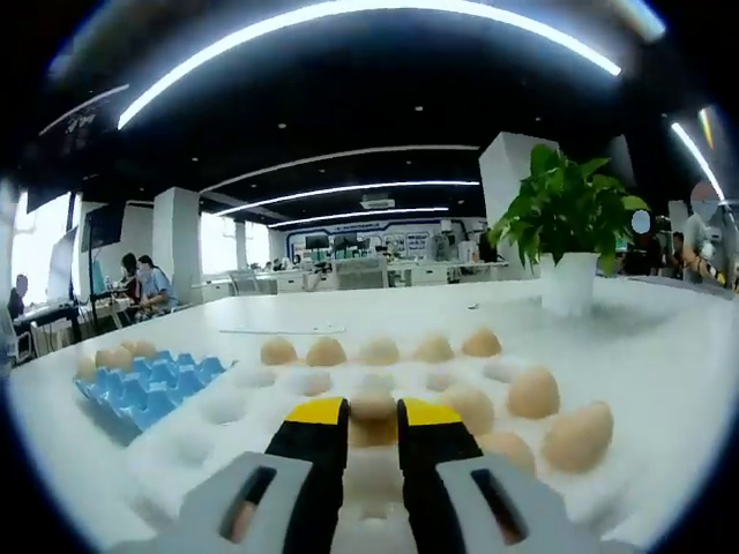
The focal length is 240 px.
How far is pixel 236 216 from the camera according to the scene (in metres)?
4.80

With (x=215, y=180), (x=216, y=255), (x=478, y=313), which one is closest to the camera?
(x=478, y=313)

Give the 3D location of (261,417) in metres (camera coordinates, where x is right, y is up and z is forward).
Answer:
(-0.076, -0.089, 0.136)

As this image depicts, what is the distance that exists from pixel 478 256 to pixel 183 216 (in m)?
4.93

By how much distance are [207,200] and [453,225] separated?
5408mm

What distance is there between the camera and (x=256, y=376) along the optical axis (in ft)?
0.64

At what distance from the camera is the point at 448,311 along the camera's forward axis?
0.54m

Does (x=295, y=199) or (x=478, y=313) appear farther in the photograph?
(x=295, y=199)

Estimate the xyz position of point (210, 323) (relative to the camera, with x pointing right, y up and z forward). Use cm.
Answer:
(-43.5, -10.0, 54.1)

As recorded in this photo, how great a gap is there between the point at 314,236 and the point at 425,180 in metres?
2.63

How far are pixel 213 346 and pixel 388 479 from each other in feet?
1.36

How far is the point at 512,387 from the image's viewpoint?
13.0cm

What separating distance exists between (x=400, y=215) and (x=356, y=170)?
1.35 metres

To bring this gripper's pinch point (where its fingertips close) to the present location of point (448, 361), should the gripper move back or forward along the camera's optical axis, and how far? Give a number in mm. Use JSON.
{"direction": "forward", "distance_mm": 79}

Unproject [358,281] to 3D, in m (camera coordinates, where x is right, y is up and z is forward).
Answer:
(-0.128, 0.045, 2.105)

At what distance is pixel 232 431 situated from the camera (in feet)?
0.38

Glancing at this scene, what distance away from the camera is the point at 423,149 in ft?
11.54

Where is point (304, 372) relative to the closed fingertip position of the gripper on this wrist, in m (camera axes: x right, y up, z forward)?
(-0.075, -0.024, 0.080)

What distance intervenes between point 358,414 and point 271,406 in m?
0.09

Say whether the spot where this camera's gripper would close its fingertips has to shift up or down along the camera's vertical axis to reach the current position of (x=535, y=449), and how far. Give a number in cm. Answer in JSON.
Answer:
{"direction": "down", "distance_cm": 2.0}

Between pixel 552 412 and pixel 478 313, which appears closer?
pixel 552 412

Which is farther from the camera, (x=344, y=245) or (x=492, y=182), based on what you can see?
(x=344, y=245)

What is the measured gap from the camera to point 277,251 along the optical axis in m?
5.22

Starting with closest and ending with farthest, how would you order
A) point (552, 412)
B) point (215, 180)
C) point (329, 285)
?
point (552, 412)
point (329, 285)
point (215, 180)

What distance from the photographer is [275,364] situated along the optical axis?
0.727 feet

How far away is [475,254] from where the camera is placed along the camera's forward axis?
2990mm

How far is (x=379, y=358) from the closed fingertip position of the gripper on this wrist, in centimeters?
9.1
